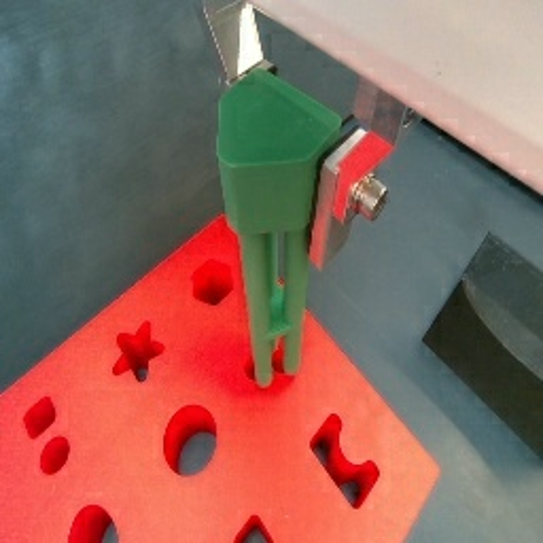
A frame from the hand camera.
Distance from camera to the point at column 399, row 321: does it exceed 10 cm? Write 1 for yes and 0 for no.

1

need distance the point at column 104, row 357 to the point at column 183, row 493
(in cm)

9.6 cm.

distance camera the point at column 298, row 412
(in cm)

23.0 cm.

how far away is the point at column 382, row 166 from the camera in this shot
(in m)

0.417 m.

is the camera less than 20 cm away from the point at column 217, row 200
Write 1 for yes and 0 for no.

0

